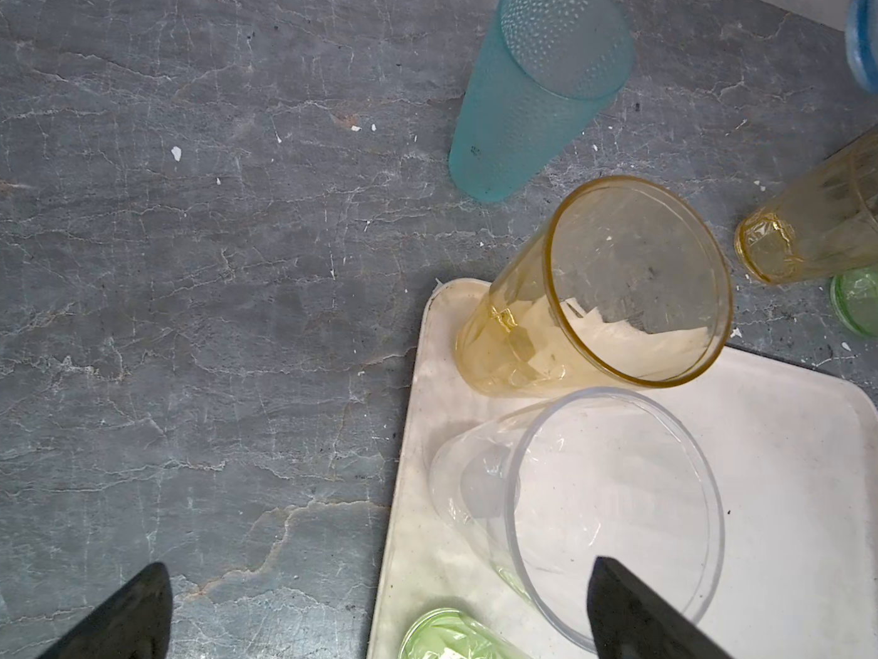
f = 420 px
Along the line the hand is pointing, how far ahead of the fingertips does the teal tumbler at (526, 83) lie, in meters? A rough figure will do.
0.19 metres
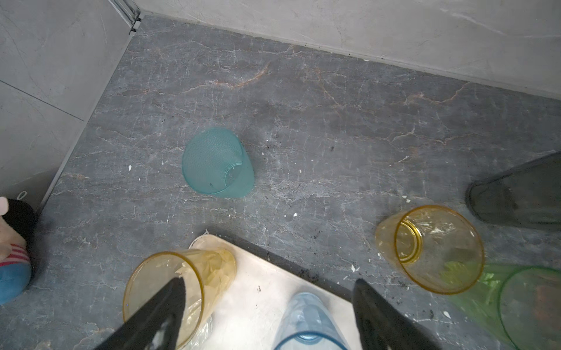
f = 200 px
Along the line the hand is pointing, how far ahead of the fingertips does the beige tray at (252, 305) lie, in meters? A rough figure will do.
0.12 metres
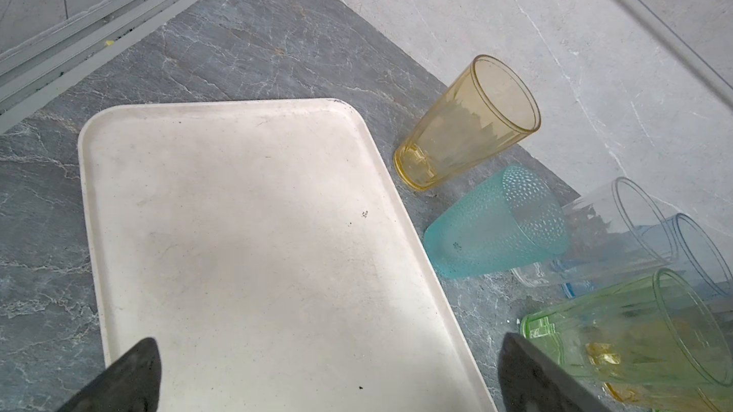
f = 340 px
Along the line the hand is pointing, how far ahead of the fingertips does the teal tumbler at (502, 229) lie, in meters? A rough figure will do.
0.17 metres
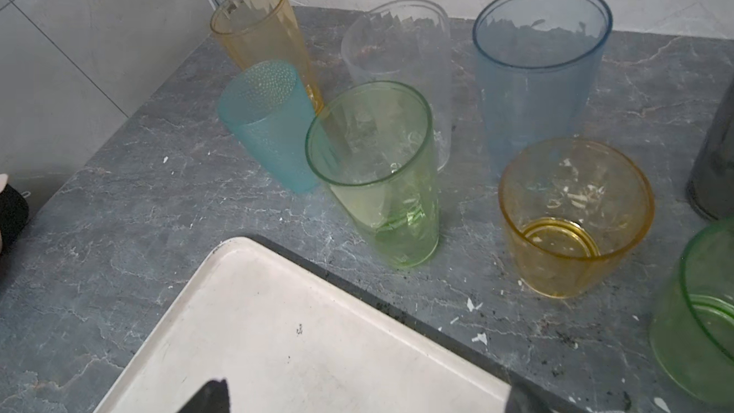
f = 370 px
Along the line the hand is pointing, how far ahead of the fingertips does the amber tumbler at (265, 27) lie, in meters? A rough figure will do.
0.32 metres
